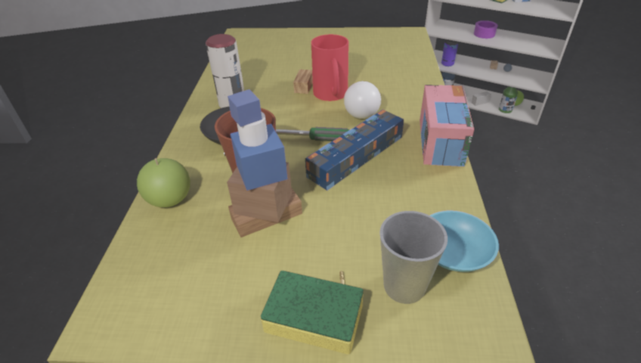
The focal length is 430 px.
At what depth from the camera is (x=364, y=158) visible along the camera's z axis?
69.0cm

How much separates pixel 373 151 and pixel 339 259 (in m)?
0.216

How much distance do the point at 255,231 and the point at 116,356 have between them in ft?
0.720

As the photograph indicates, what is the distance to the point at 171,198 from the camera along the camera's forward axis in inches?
23.85

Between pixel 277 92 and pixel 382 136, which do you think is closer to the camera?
pixel 382 136

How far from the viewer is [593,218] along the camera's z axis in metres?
1.624

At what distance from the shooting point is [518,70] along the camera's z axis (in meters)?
2.145

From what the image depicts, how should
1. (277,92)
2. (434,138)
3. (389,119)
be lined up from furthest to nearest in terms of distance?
1. (277,92)
2. (389,119)
3. (434,138)

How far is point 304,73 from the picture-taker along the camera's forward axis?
0.883 meters

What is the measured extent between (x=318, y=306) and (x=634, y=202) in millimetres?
1732

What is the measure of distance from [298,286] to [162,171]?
0.261 metres

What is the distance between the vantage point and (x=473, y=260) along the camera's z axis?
1.780 feet

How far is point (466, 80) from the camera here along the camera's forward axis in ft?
8.004

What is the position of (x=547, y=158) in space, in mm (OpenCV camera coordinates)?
(1004, -102, 1900)

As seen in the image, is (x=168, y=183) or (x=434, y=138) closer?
(x=168, y=183)

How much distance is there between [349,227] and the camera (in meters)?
0.597

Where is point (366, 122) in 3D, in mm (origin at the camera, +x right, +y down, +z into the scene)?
(78, -98, 718)

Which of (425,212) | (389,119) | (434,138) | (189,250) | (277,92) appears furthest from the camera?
(277,92)

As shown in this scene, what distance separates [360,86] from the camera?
75.7 centimetres

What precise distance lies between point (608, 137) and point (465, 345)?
6.503 ft

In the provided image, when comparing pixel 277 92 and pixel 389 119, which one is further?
pixel 277 92

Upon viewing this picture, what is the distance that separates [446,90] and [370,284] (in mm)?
375

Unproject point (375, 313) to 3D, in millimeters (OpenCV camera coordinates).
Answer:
(63, 152, 496)
